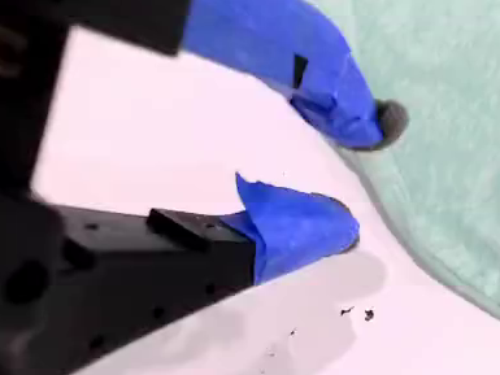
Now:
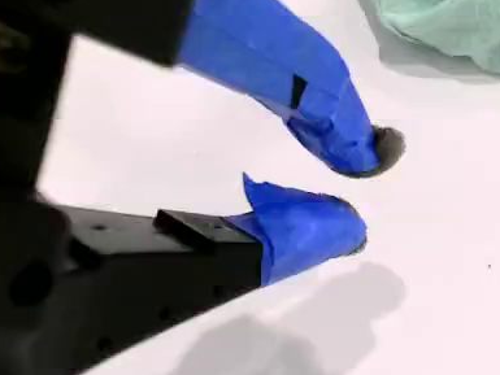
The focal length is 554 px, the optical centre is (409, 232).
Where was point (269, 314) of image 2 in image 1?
[98, 202]
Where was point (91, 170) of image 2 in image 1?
out of view
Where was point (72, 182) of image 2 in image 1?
out of view
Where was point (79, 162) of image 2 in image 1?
out of view
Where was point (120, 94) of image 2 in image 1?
out of view
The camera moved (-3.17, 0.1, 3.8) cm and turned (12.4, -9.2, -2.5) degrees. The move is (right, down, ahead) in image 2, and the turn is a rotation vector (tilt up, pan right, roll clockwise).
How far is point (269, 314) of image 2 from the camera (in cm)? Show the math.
In image 1: (98, 202)
Lens distortion: too large to triangulate
Estimated depth ≈ 16.8 cm
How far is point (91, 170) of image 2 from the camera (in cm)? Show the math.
In image 1: out of view, so can't triangulate
Estimated depth ≈ 21.7 cm
